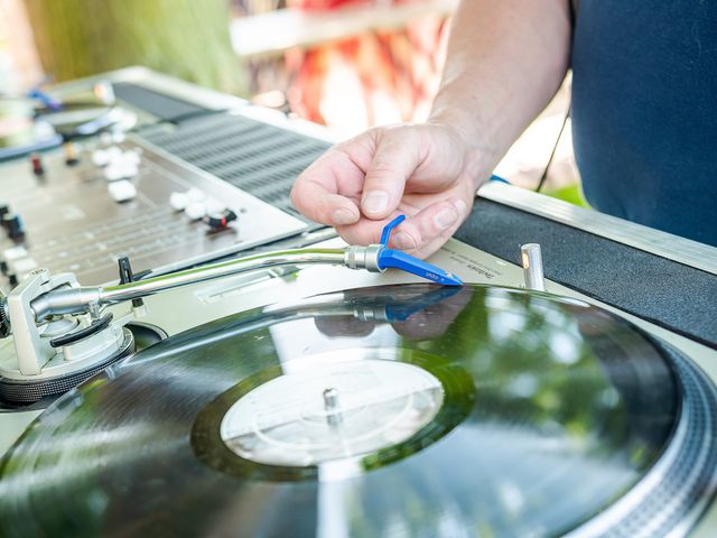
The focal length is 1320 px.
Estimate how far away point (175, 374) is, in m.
0.630
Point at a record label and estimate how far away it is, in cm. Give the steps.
Position in the image: (331, 413)
Edge pixels: (221, 433), (443, 392)
Span in pixels = sqrt((443 - 221)^2 + (433 - 392)^2) = 226 px
Physical span ≈ 10.0 cm
Distance from the camera = focal length * physical span / span in pixels = 1320 * 10.0 / 226 = 58.4 cm
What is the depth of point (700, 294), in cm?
66.7
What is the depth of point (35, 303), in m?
0.668
